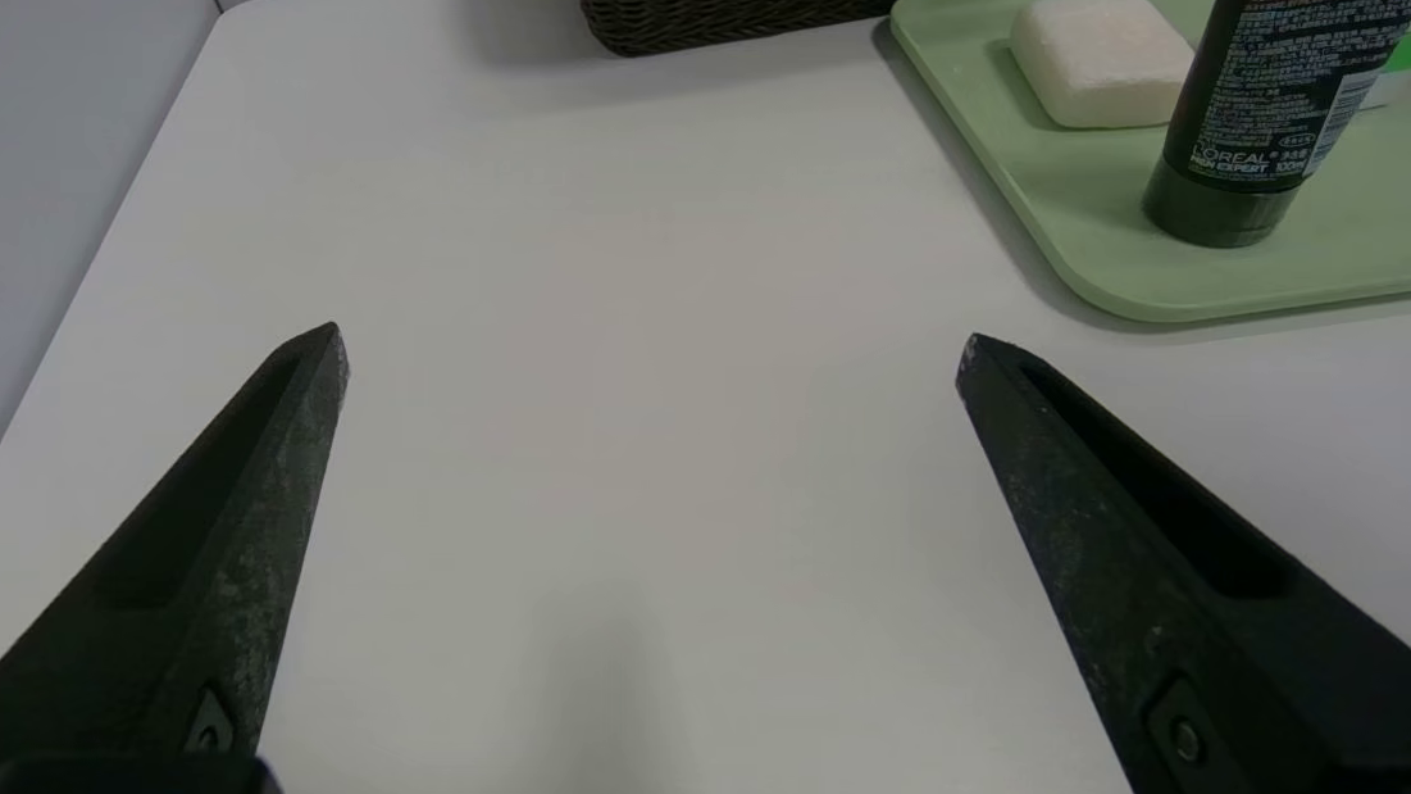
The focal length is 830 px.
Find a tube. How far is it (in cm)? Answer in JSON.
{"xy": [1314, 5], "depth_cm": 26.3}
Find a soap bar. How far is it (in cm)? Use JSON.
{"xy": [1102, 53], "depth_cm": 37.1}
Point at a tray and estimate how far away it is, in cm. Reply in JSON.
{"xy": [1069, 172], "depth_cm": 35.8}
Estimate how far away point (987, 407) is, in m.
0.118
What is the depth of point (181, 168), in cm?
45.8
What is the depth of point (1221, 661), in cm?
7.2
